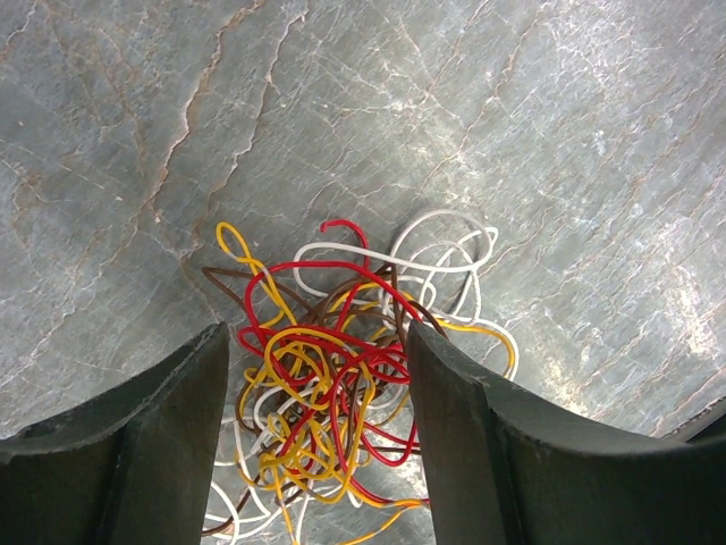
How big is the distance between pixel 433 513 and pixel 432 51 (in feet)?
0.492

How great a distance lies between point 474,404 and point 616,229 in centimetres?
17.3

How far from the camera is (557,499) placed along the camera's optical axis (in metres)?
0.057

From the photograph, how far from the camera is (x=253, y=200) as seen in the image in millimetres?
179

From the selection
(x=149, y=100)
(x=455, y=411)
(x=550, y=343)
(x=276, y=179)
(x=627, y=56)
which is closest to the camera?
(x=455, y=411)

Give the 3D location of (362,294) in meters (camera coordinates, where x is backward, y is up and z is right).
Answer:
(-0.203, -0.009, -0.001)

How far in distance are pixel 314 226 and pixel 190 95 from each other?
0.064 metres

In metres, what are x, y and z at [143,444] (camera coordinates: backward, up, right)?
(-0.074, -0.027, -0.035)

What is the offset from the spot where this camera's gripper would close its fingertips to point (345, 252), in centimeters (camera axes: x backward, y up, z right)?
(-4.8, 2.8, 0.7)

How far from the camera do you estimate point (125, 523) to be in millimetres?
68

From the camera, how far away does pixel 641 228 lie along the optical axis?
0.758 ft

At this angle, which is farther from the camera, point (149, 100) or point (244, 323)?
point (244, 323)

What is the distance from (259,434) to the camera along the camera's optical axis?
0.203 metres

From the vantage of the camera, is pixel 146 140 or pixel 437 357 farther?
pixel 146 140

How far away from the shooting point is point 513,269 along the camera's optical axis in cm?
22.0

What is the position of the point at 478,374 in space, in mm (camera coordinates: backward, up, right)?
(-105, -21, 24)

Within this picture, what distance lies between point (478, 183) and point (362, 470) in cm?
14.5

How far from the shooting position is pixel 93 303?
0.175 metres

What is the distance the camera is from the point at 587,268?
23.1cm

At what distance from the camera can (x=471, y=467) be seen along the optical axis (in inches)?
3.44

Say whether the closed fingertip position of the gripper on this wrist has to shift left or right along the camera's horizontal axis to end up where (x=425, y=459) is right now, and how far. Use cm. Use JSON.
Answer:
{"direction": "right", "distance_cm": 3.0}

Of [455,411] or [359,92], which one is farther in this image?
[359,92]

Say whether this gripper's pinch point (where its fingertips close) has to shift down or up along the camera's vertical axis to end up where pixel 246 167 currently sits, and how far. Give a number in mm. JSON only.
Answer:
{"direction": "up", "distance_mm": 58}

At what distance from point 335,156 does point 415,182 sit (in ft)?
0.112

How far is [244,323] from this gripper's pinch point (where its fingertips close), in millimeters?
57

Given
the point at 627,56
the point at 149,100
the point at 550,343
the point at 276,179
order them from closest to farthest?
the point at 149,100 → the point at 276,179 → the point at 627,56 → the point at 550,343

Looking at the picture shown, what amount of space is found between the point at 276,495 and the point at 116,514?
6.84 inches
